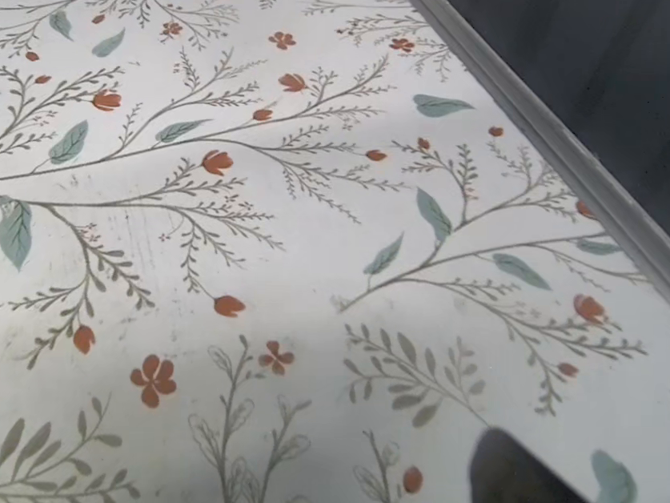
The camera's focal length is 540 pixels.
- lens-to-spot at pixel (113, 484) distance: 0.175m.
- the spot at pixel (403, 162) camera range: 0.282m.
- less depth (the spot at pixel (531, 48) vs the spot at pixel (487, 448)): The spot at pixel (487, 448).
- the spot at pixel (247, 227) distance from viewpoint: 0.241m.
